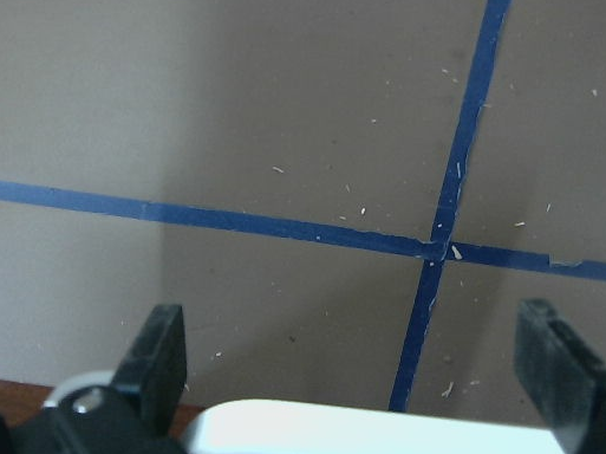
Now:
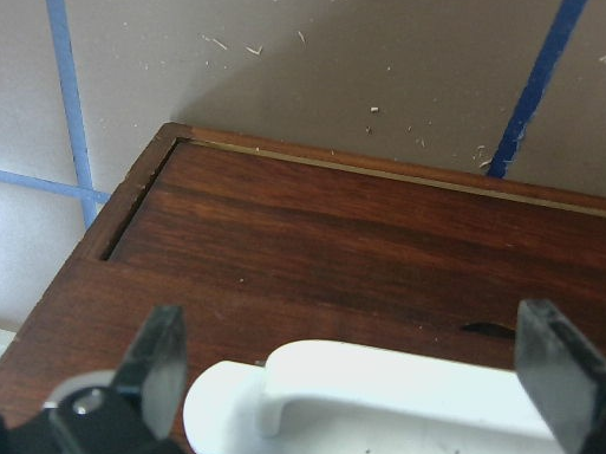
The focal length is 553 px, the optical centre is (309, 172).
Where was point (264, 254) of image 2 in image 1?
out of view
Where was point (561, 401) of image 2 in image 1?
on the gripper
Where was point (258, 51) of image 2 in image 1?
hidden
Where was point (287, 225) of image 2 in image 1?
out of view
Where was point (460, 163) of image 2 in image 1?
out of view
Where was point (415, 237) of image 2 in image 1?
out of view
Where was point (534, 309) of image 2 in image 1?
on the gripper
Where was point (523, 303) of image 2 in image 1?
on the gripper
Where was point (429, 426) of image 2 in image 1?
out of view
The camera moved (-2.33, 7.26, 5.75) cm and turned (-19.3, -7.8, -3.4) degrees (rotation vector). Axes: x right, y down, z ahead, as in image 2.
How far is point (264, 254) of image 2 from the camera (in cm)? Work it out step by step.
Same point in image 1: out of view, so can't triangulate
Depth: about 24.3 cm
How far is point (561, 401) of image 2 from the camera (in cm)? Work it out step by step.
Same point in image 1: it moves with the camera, so can't triangulate
Depth: about 11.5 cm
